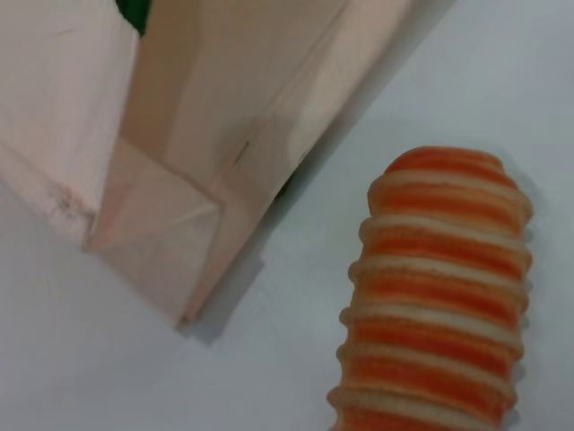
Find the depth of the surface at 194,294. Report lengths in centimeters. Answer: I'd estimate 22.7 cm.
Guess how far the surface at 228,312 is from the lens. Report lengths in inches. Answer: I'd say 9.2 in.
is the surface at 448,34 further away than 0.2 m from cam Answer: yes
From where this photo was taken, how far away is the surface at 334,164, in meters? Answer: Depth: 0.247 m.
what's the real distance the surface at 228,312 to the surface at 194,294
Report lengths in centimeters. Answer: roughly 1.7 cm
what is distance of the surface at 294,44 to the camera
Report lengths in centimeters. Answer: I'd say 25.1 cm.
